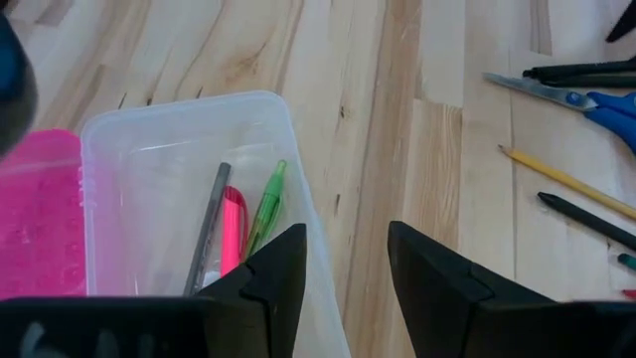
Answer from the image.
To back off from the pink pen seen at (x=232, y=224), should the gripper head left or right in the camera's view?

right

Suppose a hand presses on the camera-view left side of the pink pen seen at (x=232, y=224) and shoves it sideways; will the pink pen seen at (x=232, y=224) go toward the gripper or away from the gripper?

toward the gripper

Should someone push the grey pencil seen at (x=208, y=229) rightward, as the camera sees it, to bring it within the gripper's reach?

yes

Would pushing the green pen seen at (x=265, y=203) toward the gripper mean moving it leftward in the camera's view?

no

